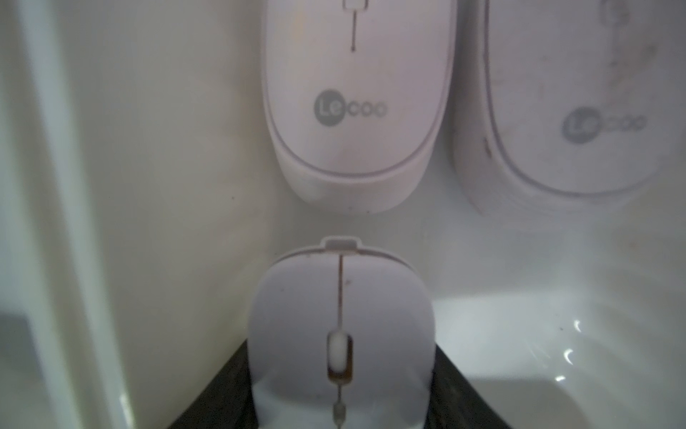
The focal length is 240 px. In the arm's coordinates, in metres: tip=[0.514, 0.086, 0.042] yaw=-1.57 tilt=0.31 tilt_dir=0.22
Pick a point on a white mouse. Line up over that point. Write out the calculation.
White mouse: pixel (340, 316)
Going straight down, the gripper lands at: (341, 347)
Offset right in the picture ≈ 0.001 m
Offset up in the picture ≈ 0.028 m
Picture right, in the arm's axes = (cos(yaw), sin(yaw)) = (cos(-1.57), sin(-1.57)) = (0.001, -1.000)
Picture up, in the arm's axes = (-sin(yaw), cos(yaw)) = (1.000, 0.001)
Move = offset right * picture right + offset up * picture up = 0.001 * (0.001, -1.000) + 0.028 * (1.000, 0.001) = (0.028, -0.001) m
Target = tip + move = (0.514, 0.086) + (0.028, -0.001) = (0.542, 0.085) m
Length of the move = sqrt(0.028^2 + (-0.001)^2) = 0.028 m
Lined up before moving (within 0.02 m)? 0.028 >= 0.02, so no
